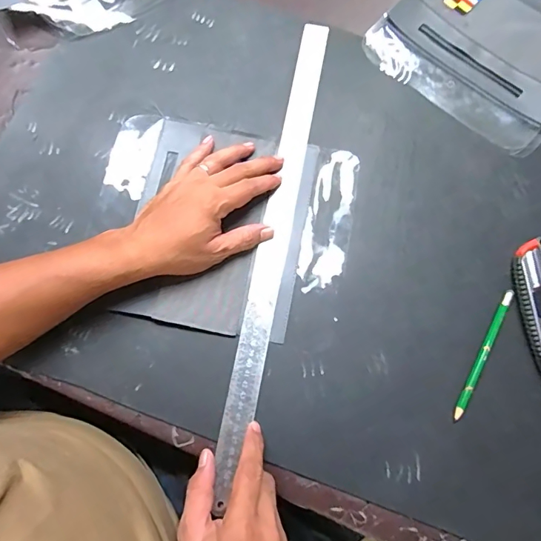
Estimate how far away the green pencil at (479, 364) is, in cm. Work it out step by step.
Edges: (511, 289), (454, 421)
Real span across the view ≈ 13.7 cm
Span in pixels = sqrt((511 - 454)^2 + (421 - 289)^2) = 144 px
Focal length ≈ 430 px
Distance = focal length * real span / span in pixels = 430 * 13.7 / 144 = 40.9 cm
